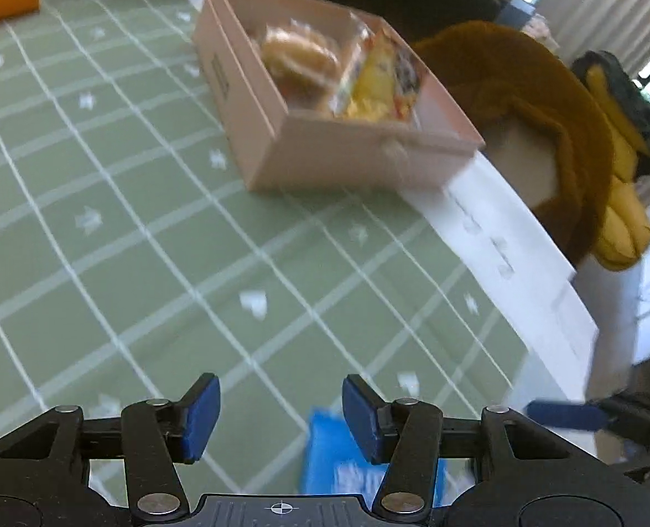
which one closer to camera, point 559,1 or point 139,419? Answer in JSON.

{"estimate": "point 139,419"}

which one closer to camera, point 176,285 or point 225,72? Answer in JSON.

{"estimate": "point 176,285"}

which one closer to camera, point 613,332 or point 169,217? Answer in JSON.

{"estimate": "point 169,217"}

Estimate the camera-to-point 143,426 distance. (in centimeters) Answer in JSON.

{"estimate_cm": 8.0}

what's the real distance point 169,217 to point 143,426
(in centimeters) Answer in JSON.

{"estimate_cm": 17.4}

